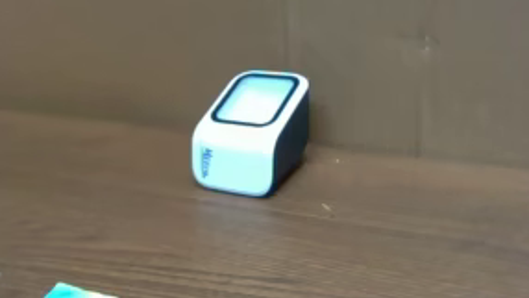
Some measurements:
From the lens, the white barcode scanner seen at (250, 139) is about 56 centimeters away.
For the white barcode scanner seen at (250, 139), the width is 12 centimeters.
